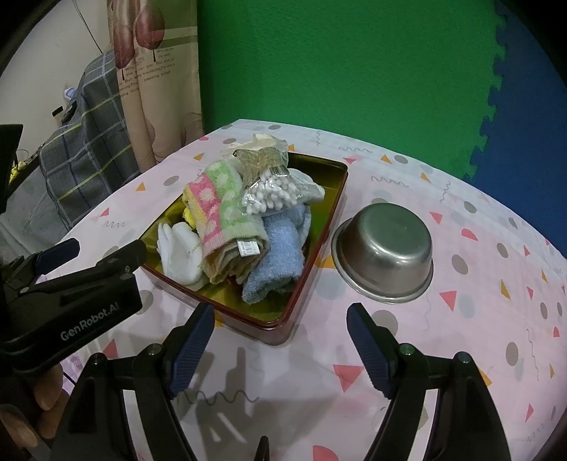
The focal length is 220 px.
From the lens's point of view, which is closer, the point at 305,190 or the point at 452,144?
the point at 305,190

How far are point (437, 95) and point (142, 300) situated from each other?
0.583 meters

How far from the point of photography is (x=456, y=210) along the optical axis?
0.273m

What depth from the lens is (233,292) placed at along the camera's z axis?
20.8 cm

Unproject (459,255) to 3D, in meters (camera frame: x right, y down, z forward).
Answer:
(0.242, 0.013, 0.218)

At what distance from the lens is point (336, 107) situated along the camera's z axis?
1.349 ft

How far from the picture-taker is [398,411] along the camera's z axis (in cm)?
4.3

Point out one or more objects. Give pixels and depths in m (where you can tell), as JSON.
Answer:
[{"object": "striped towel", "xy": [227, 213], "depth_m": 0.164}, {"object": "patterned tablecloth", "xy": [472, 333]}, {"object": "steel bowl", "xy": [386, 248], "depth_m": 0.186}, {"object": "red tin", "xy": [319, 245], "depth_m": 0.185}]

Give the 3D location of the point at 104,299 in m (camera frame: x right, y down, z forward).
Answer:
(-0.080, 0.025, 0.074)

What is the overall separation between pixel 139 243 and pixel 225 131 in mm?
469

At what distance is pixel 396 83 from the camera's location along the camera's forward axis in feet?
0.974

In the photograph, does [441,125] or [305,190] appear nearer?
[305,190]

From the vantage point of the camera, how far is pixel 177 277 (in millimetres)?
192

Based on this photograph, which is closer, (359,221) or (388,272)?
(388,272)

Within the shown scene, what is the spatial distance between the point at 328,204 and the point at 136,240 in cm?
23.5

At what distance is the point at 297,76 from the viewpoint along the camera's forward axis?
404 mm

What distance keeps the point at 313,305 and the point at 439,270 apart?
162mm

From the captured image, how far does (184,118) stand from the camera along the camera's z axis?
517mm
